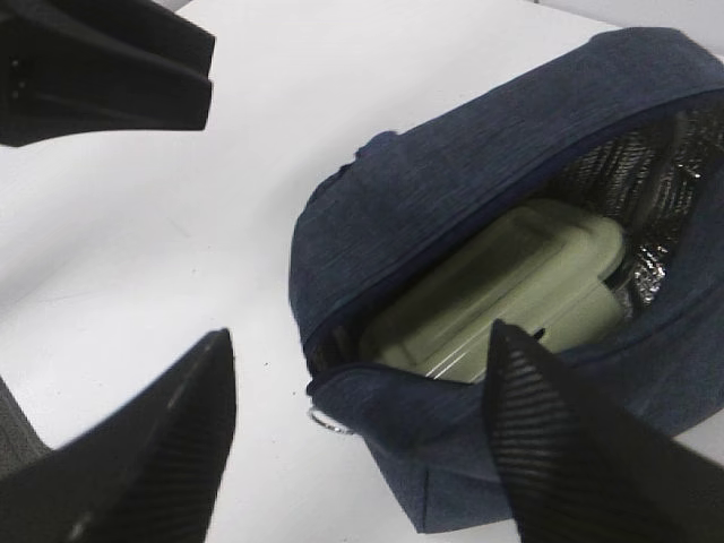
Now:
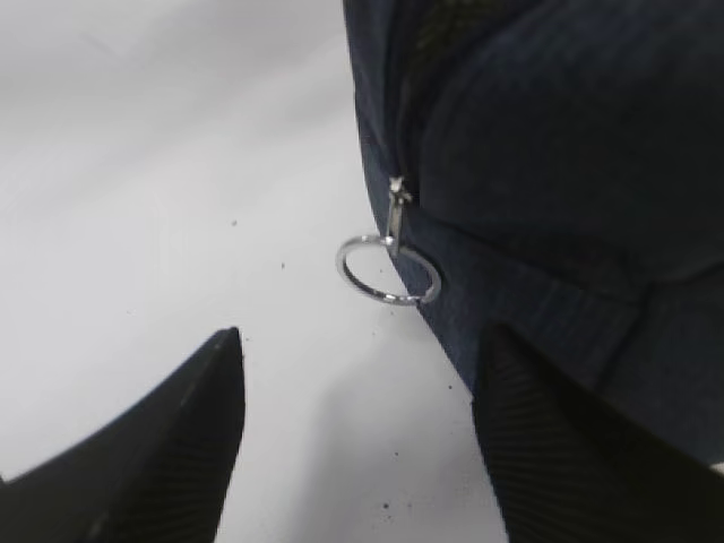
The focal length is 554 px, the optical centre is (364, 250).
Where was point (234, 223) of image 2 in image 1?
[259, 369]
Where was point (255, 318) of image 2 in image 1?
[269, 435]
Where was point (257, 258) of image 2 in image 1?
[272, 394]
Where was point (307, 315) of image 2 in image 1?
[299, 433]
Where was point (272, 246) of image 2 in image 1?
[280, 386]
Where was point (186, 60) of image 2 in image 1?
[231, 243]
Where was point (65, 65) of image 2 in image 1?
[155, 246]
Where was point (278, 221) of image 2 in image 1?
[285, 368]
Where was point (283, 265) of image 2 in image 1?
[286, 399]
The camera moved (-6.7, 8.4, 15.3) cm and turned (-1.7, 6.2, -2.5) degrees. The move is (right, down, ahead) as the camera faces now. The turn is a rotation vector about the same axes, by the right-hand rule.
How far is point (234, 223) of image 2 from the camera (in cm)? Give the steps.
In image 1: (259, 369)
Lens distortion: small
With the camera's turn undone = (259, 369) rotated by (1.7, -6.2, 2.5) degrees = (191, 349)
Shift in y = 349 - 223 = 126 px
Pixels from centre = 349 - 250 = 99 px
Depth = (focal length * move down - pixels from centre * move ahead) / shift = (554 * 8.4 - 99 * 15.3) / 126 = (4653.6 - 1514.7) / 126 = 3138.9 / 126 = 24.9 cm
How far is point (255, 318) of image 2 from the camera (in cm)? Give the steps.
In image 1: (269, 435)
Lens distortion: small
With the camera's turn undone = (269, 435) rotated by (1.7, -6.2, 2.5) degrees = (199, 416)
Shift in y = 416 - 318 = 98 px
Pixels from centre = 416 - 250 = 166 px
Depth = (focal length * move down - pixels from centre * move ahead) / shift = (554 * 8.4 - 166 * 15.3) / 98 = (4653.6 - 2539.8) / 98 = 2113.8 / 98 = 21.6 cm
